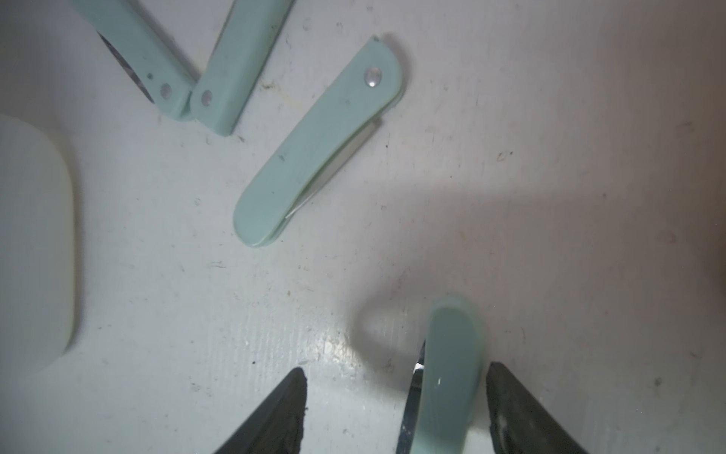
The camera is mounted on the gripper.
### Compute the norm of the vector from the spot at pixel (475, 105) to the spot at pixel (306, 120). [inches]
2.6

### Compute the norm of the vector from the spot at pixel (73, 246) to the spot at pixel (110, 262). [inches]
1.2

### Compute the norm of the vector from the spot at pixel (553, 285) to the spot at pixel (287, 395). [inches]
3.8

